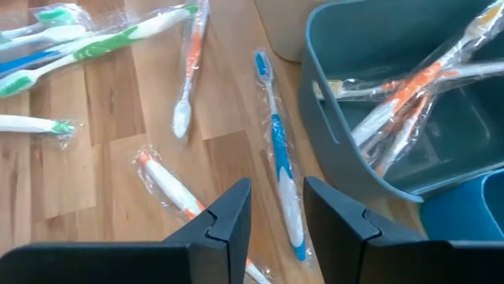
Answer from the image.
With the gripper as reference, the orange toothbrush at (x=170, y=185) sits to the left.
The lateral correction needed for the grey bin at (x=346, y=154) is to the right.
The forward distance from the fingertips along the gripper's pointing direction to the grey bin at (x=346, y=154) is 5.0 cm.
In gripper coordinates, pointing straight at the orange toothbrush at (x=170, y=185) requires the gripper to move down.
